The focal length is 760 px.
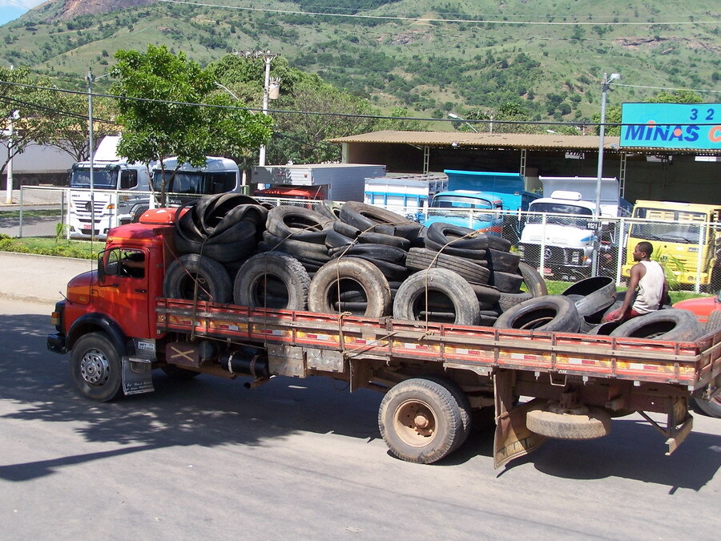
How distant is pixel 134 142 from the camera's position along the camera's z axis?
22.5 meters

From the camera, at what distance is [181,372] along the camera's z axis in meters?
11.0

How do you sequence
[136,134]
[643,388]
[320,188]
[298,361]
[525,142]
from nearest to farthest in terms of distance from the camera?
[643,388]
[298,361]
[136,134]
[320,188]
[525,142]

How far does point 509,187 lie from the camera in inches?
1133

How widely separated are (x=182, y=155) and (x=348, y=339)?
16.4 m

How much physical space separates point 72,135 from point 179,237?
38.6 meters

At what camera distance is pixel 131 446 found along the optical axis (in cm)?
820

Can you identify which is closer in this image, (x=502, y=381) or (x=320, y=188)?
(x=502, y=381)

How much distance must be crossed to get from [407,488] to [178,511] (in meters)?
2.14

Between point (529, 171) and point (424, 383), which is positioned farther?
point (529, 171)

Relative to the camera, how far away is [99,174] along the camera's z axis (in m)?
25.7

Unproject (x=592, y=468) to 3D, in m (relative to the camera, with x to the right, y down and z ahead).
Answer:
(2.42, 2.07, 7.96)

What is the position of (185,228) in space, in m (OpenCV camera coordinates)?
(-2.17, -0.53, 9.47)

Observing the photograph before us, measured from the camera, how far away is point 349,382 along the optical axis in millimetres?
8695

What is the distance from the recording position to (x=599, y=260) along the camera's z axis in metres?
18.0

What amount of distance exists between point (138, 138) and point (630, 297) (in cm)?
1763

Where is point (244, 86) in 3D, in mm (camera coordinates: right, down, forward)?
(-7641, -12162, 50344)

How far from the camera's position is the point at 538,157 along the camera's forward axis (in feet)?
129

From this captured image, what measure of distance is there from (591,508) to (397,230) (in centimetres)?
379

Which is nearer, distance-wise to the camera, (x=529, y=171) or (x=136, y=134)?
(x=136, y=134)

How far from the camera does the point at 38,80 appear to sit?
49.8 meters

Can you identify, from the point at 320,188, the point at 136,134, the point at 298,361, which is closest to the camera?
the point at 298,361

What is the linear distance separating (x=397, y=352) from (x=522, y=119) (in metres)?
65.5
